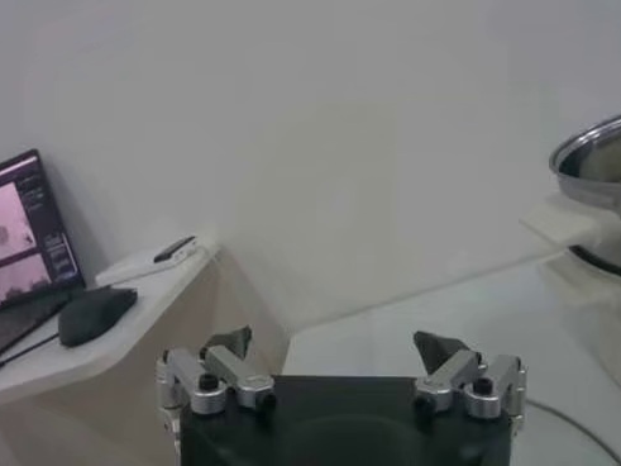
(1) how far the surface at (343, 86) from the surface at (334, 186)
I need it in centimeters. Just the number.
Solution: 15.2
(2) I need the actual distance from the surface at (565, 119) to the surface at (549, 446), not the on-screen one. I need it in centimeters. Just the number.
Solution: 45.8
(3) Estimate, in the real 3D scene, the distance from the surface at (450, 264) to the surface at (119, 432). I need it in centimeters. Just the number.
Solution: 76.2
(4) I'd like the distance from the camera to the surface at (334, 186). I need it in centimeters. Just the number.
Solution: 66.8
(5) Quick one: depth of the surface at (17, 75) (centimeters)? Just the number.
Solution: 67.9
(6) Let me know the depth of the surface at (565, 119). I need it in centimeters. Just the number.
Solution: 60.1
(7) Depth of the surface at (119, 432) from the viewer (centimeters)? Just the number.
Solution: 87.9
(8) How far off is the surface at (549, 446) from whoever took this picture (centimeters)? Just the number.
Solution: 36.4
